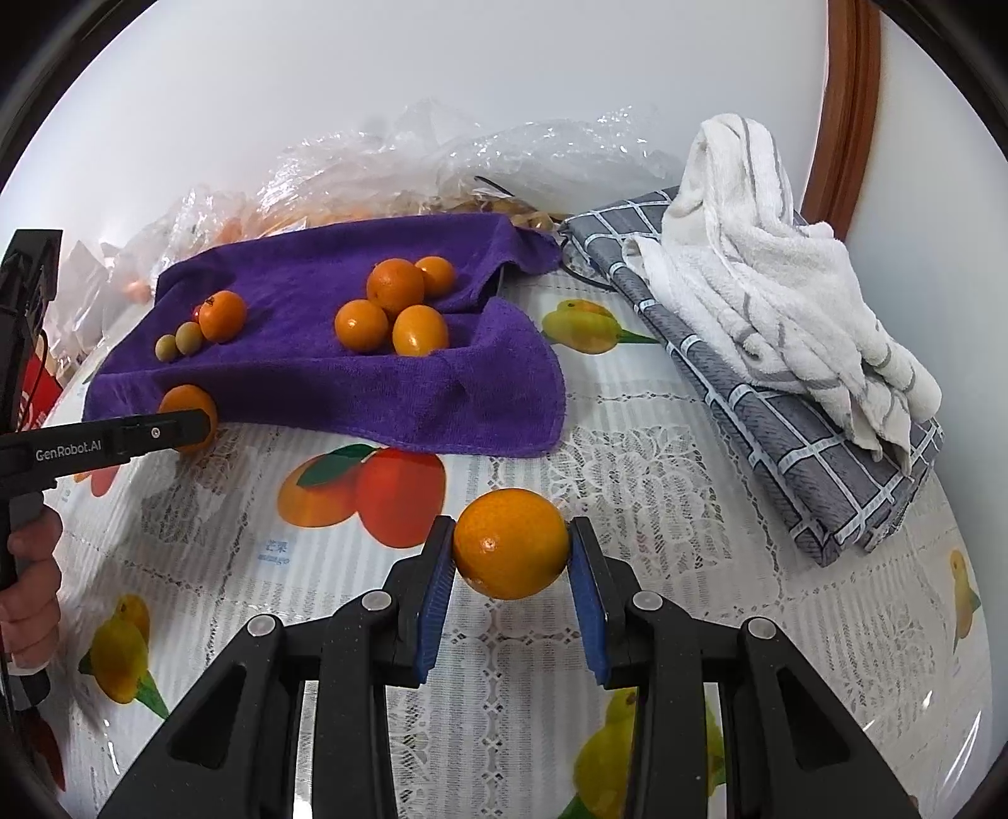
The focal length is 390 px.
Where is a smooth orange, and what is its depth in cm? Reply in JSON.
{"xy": [509, 544], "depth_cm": 10.2}
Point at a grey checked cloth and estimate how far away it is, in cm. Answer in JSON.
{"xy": [835, 499], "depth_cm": 12.7}
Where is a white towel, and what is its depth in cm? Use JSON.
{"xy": [772, 291], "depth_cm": 17.0}
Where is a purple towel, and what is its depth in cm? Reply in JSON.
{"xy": [491, 394], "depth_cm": 16.7}
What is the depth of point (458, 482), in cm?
16.9
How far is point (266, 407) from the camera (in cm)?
18.1
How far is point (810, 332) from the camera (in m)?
0.156
